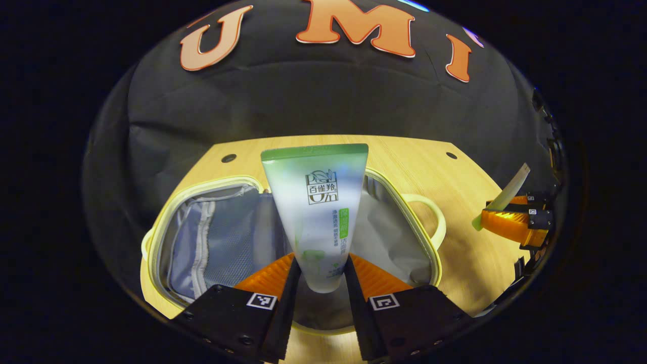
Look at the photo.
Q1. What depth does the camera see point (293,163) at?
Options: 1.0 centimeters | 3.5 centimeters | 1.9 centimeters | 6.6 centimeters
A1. 6.6 centimeters

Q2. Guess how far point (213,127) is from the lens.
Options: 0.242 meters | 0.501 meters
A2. 0.501 meters

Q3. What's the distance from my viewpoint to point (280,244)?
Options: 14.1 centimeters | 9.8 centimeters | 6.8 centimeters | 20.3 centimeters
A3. 20.3 centimeters

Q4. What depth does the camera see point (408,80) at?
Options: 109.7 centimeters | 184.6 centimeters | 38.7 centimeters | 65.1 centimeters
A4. 38.7 centimeters

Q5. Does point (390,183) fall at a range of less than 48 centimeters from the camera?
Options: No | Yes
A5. Yes

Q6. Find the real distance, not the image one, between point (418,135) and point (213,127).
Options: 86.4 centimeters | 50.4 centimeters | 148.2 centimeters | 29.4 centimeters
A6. 86.4 centimeters

